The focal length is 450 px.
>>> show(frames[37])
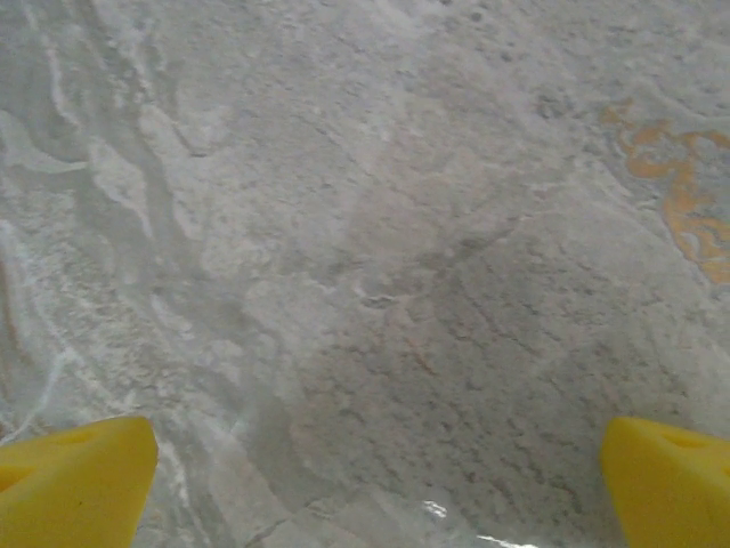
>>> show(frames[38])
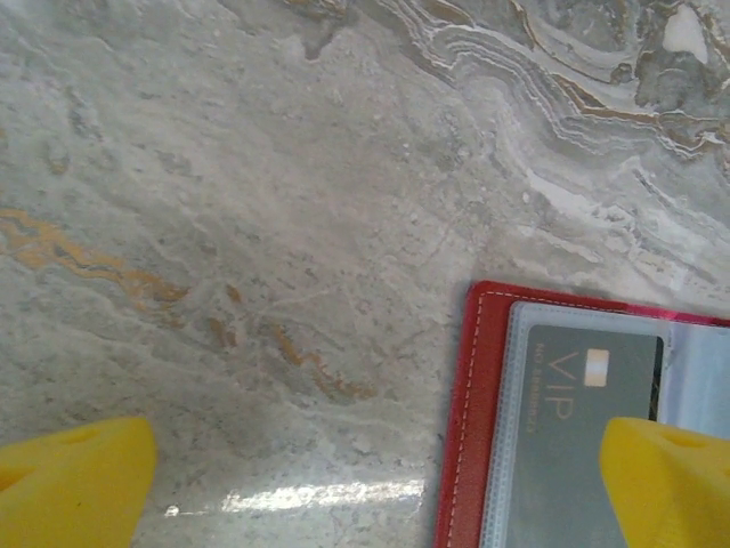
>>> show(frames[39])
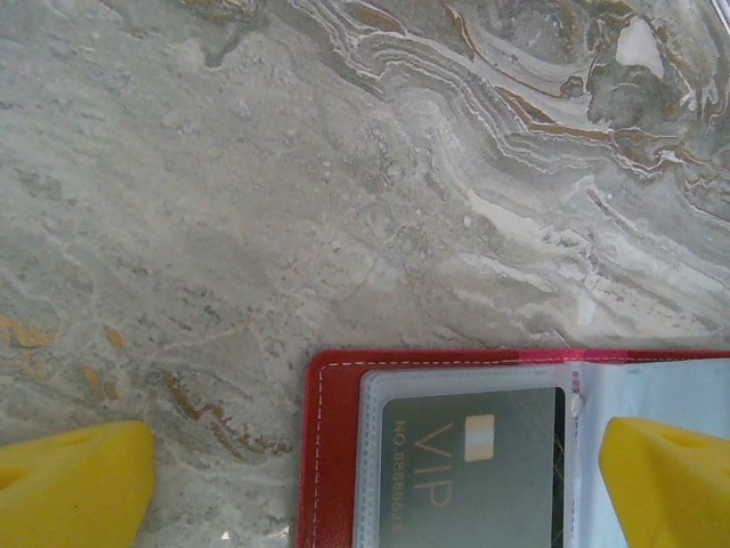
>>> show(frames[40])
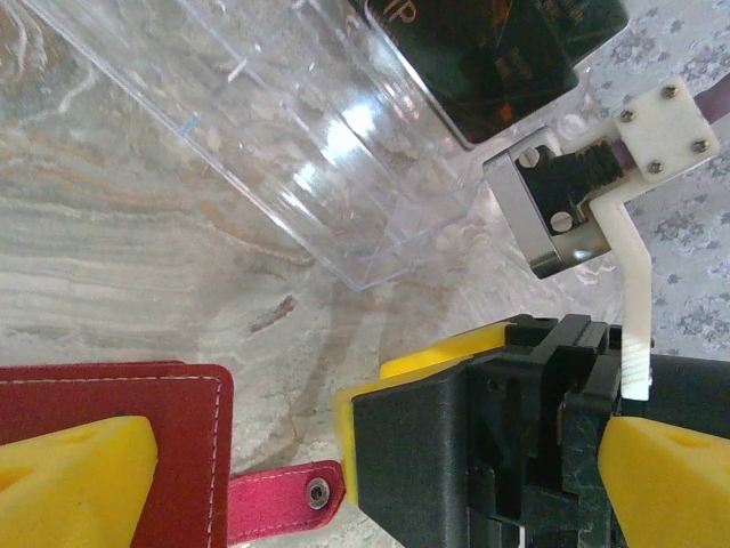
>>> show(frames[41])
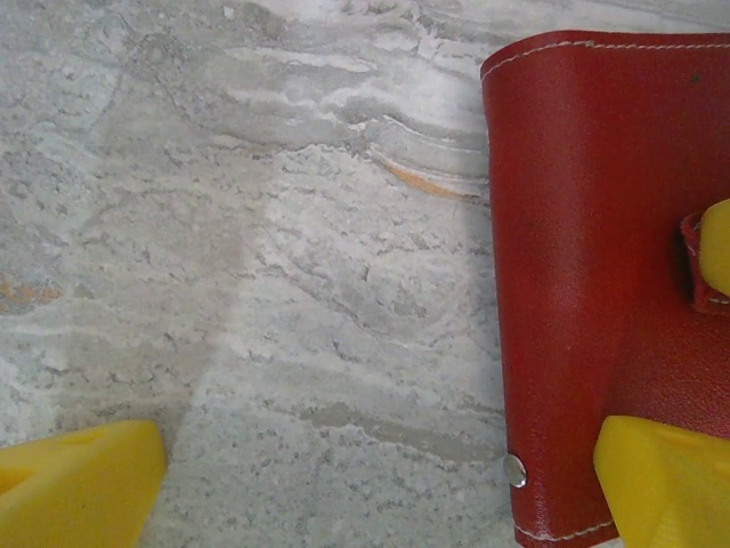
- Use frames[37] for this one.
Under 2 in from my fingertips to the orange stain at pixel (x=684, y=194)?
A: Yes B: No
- B: No
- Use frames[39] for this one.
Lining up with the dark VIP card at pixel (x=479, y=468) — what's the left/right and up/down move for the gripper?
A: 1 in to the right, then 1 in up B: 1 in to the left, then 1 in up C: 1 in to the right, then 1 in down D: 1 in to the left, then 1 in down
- C: 1 in to the right, then 1 in down
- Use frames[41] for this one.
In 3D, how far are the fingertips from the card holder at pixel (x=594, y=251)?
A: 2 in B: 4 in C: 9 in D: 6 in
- A: 2 in
